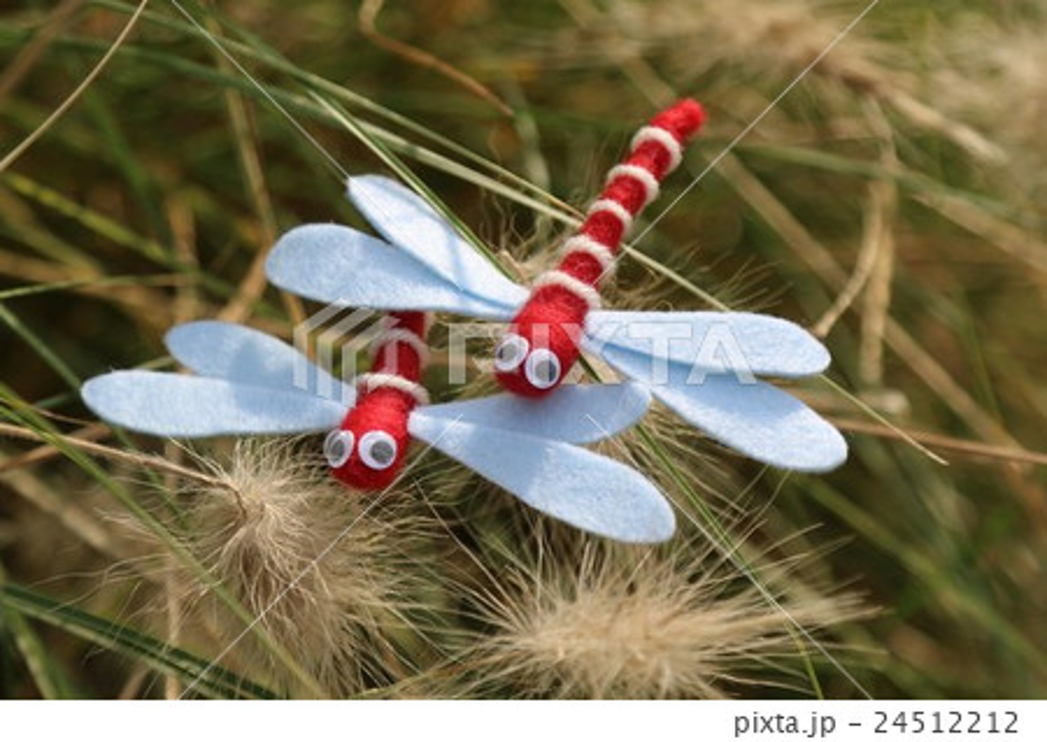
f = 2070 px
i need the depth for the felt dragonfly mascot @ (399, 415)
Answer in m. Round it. About 0.38 m
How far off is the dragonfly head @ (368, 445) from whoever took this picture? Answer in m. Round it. About 0.37 m
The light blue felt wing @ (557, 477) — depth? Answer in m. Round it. About 0.37 m
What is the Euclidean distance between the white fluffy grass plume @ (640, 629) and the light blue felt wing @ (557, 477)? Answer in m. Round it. About 0.03 m
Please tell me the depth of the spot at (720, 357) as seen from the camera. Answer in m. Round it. About 0.37 m
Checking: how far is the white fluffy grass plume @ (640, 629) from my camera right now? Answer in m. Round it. About 0.38 m
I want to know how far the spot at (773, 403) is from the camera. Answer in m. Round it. About 0.37 m
